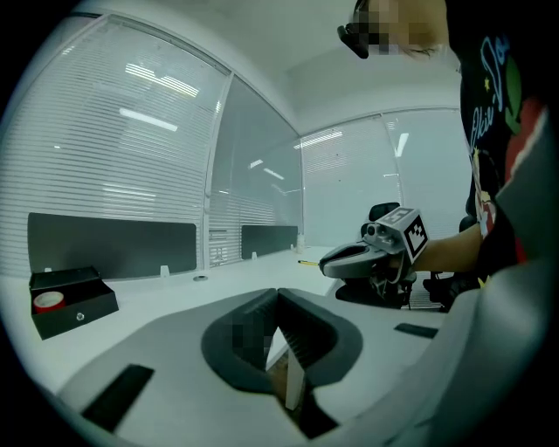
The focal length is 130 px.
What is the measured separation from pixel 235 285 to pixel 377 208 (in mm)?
1423

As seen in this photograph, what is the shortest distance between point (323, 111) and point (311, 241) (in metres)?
1.88

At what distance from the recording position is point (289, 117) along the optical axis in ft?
5.04

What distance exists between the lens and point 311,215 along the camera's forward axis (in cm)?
165.2

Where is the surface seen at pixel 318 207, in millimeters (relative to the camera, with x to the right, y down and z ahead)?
(505, -158, 1602)

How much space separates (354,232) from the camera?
53.03 inches

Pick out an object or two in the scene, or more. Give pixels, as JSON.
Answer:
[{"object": "tape", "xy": [49, 300]}, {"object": "box", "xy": [82, 306]}]

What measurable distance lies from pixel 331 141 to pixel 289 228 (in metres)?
1.27

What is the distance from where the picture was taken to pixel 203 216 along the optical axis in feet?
2.18

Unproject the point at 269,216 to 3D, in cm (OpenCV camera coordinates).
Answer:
(-7.3, -2.6, 112.3)

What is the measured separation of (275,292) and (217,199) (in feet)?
2.47

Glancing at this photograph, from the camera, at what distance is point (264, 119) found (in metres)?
1.13

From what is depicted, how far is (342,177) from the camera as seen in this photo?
1.44 meters

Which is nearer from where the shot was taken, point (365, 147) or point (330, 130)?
point (365, 147)

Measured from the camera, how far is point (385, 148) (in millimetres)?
1146

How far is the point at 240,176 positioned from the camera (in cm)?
89.1

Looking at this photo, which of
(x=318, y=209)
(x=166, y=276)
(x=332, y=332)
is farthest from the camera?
(x=318, y=209)

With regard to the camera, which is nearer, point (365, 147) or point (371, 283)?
point (371, 283)
